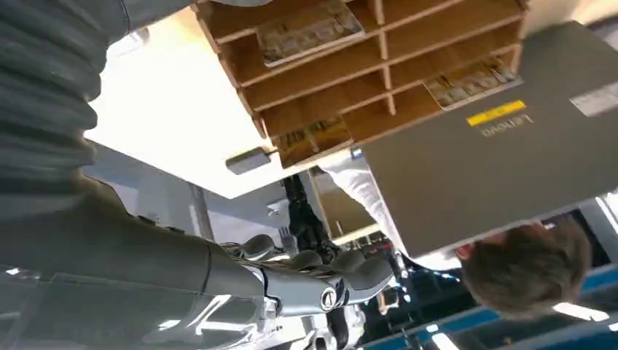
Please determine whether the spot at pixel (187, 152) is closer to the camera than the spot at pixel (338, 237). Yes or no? Yes.
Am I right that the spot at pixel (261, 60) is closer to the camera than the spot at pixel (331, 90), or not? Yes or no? Yes.
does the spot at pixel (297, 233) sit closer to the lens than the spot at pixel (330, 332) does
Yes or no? No.
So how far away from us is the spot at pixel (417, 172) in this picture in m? 0.396 m.
